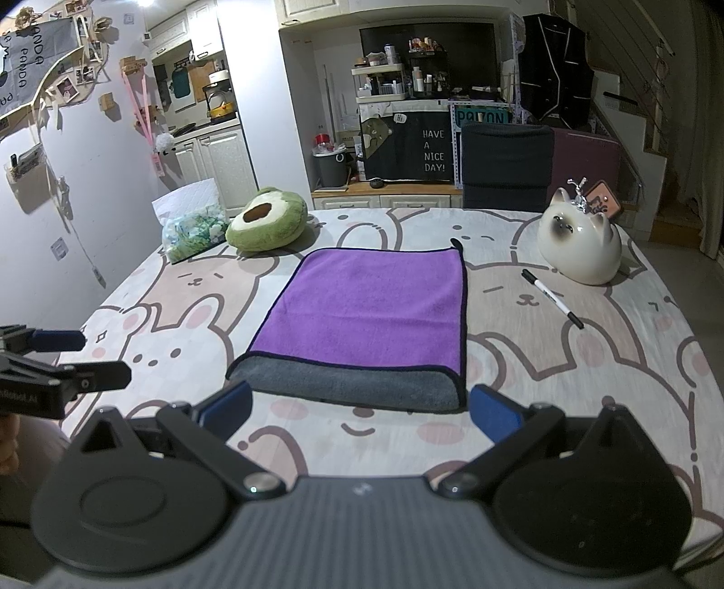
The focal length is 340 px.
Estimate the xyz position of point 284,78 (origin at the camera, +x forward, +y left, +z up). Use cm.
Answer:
(179.9, 50.7, 151.0)

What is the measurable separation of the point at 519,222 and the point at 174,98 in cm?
335.9

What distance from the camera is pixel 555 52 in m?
1.254

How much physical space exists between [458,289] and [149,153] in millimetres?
1228

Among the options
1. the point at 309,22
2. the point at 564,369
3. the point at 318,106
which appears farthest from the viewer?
the point at 318,106

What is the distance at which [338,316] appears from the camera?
1.601ft

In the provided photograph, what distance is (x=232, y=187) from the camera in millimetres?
2476

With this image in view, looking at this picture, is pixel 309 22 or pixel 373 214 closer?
pixel 373 214

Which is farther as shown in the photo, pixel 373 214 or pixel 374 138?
pixel 374 138

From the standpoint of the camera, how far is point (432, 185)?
2.184 metres

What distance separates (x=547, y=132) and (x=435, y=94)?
105.5 cm

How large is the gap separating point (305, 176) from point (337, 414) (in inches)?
87.35

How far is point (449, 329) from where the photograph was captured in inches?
17.30

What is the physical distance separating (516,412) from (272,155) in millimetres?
2499

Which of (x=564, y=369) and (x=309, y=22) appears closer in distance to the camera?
(x=564, y=369)

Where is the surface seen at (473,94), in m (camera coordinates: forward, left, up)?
(1.872, -0.760, 1.455)

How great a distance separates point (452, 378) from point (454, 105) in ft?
6.510

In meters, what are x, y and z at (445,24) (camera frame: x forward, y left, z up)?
(1.641, -0.572, 1.943)

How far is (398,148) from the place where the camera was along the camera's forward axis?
208.4 centimetres

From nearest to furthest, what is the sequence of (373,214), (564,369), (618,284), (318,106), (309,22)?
(564,369), (618,284), (373,214), (309,22), (318,106)

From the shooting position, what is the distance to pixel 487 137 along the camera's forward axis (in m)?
1.091

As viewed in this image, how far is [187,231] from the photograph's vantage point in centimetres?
70.7

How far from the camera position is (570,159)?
1495mm
